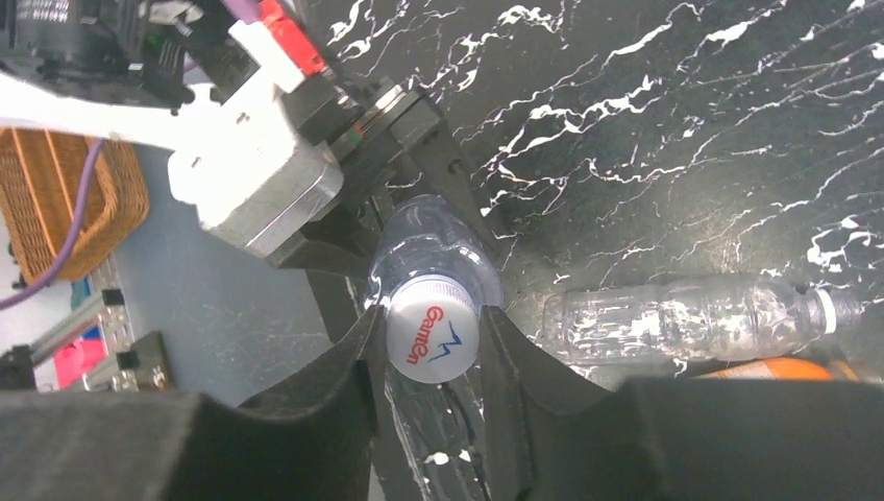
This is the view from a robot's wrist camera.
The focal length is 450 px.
1. Quick one: lateral offset from the jaws to the white cap at 431,317?
2 millimeters left, more or less.
